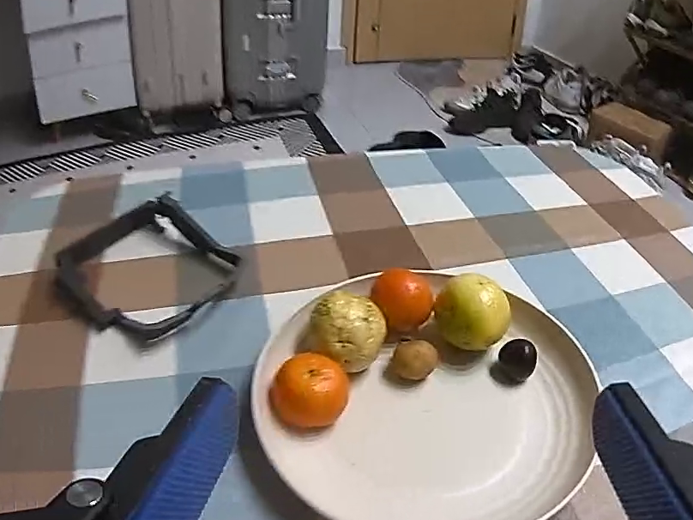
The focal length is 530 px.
[request] With the gripper opened to 6 cm, will the bright orange seen at (x=307, y=391) fit between the fingers? Format: JSON
[reply] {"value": true}
[request] Is the brown fruit seen at (x=417, y=356) or the bright orange seen at (x=307, y=391) the nearer one? Format: JSON
[reply] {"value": "bright orange"}
[request] Report the depth value at the round cream plate seen at (x=450, y=461). Report lengths in centimeters. Format: JSON
[reply] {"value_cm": 27.5}
